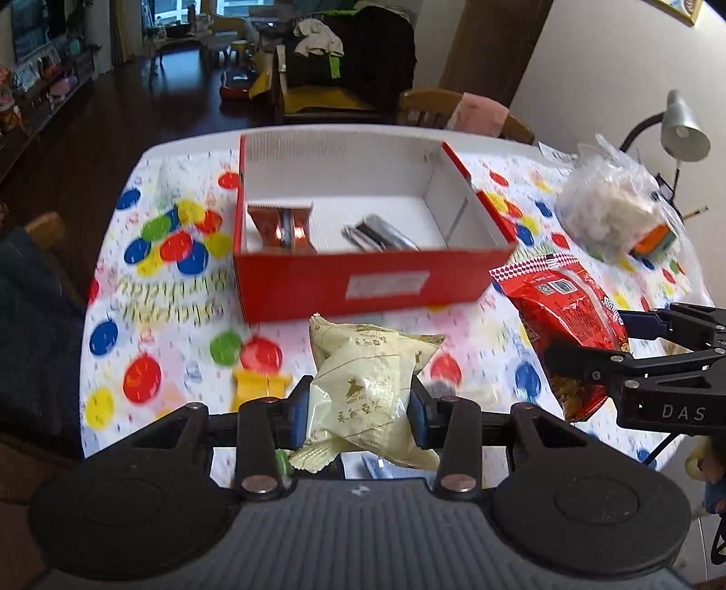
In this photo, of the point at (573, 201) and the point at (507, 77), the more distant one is the point at (507, 77).
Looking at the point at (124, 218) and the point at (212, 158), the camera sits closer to the point at (124, 218).
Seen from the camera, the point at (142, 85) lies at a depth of 229.5 centimetres.
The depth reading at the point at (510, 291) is 18.1 centimetres.
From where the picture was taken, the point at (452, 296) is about 38.1 centimetres away.
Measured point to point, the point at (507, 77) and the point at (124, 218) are 283.2 centimetres apart.
